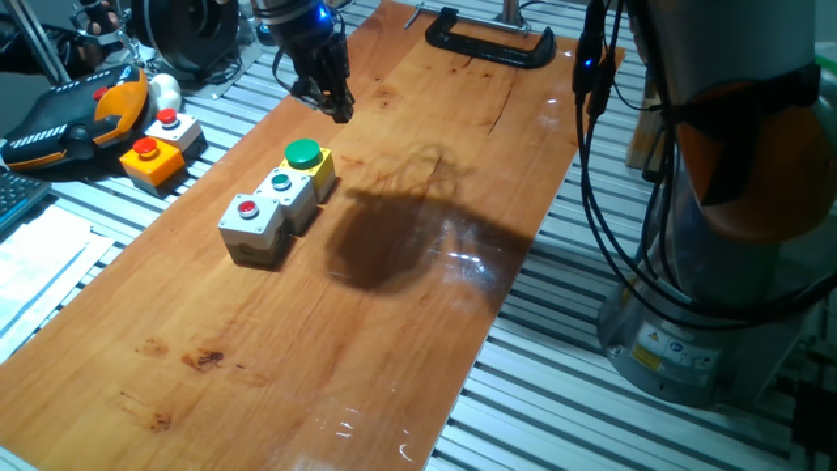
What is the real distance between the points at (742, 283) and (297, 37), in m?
0.574
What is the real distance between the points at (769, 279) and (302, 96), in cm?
57.8
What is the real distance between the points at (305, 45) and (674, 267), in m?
0.501
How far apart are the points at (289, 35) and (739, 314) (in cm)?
60.1
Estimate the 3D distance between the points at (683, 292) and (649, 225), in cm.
9.7
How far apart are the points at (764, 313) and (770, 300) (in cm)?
1.6
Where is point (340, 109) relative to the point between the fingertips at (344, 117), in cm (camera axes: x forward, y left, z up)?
-2.8, 0.2, 0.5
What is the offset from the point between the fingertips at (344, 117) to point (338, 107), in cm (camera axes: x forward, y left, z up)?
-3.0, 0.5, 0.7
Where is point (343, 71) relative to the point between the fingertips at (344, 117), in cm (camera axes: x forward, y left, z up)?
-2.8, -0.2, 5.7
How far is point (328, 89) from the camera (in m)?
0.789
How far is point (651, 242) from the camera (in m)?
0.707
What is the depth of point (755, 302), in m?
0.650
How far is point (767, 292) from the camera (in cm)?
65.0
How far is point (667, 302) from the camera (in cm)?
68.8
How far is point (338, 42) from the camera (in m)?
0.812
